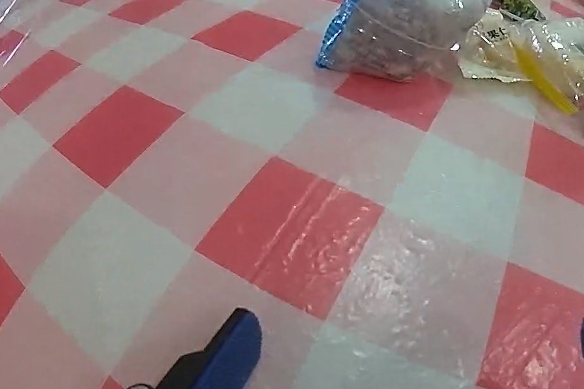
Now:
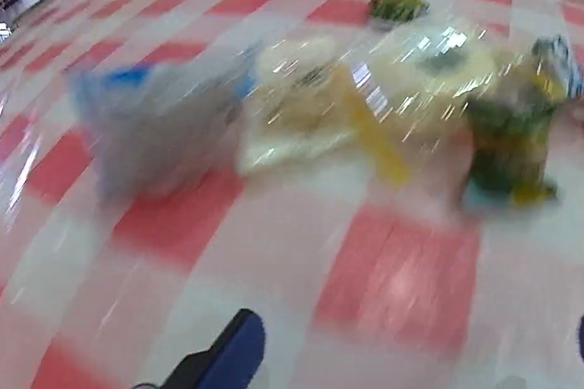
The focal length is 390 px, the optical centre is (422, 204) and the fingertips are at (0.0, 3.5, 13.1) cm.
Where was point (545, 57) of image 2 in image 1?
out of view
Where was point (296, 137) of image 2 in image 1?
[489, 68]
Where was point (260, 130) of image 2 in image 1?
[466, 55]
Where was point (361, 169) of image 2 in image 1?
[529, 102]
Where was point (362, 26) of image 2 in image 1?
[498, 11]
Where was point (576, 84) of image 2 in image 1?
out of view
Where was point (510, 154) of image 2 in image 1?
out of view
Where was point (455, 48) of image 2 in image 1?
out of view
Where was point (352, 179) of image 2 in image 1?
[525, 106]
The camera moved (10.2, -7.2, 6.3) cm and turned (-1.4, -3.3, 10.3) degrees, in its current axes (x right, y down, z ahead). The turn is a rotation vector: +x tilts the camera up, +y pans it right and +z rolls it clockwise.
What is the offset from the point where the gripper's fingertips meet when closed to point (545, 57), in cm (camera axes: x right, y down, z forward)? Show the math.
Match in image 1: out of view, so can't triangulate
Depth by eye ≈ 19.7 cm
Right of the camera ≈ 6.8 cm
Down from the camera ≈ -8.1 cm
From the fingertips = (right, down, depth) − fingertips = (6.8, -8.1, 19.7) − (0.0, 3.5, 13.1) = (6.8, -11.6, 6.6) cm
Between the fingers? no
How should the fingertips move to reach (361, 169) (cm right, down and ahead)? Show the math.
Match in image 1: (529, 102)
Lens distortion: small
With the camera's turn undone = (529, 102) rotated by (1.4, 3.3, -10.3) degrees = (533, 70)
Shift in x = 533 − 361 = 172 px
Pixels from centre = 533 − 422 = 111 px
Depth = (focal length × move right − pixels from centre × move ahead) / shift = (390 × 10.2 − 111 × 6.3) / 172 = (3978 − 699.3) / 172 = 3278.7 / 172 = 19.1 cm
Right of the camera = (x − centre x) × depth / focal length = (361 − 422) × 19.1 / 390 = -3.0 cm
Down from the camera = (y − centre y) × depth / focal length = (169 − 204) × 19.1 / 390 = -1.7 cm
From the fingertips = (right, down, depth) − fingertips = (-3.0, -1.7, 19.1) − (0.0, 3.5, 13.1) = (-3.0, -5.2, 6.0) cm
Between the fingers? no
